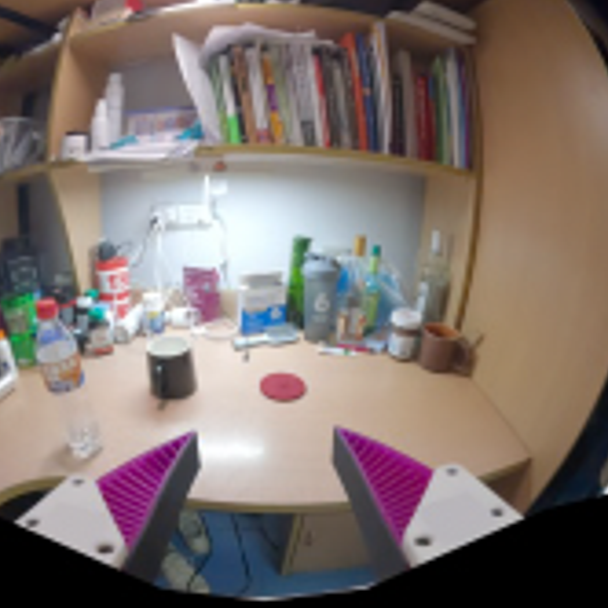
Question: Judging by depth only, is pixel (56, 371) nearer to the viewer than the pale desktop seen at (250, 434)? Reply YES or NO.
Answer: YES

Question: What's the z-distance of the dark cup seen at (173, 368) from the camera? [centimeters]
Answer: 54.5 centimeters

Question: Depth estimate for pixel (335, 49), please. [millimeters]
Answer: 543 millimeters

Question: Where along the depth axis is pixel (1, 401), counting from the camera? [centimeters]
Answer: 41.5 centimeters

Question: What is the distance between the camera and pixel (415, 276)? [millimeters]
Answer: 1134 millimeters

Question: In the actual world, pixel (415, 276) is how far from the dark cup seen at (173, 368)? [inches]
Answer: 35.7 inches

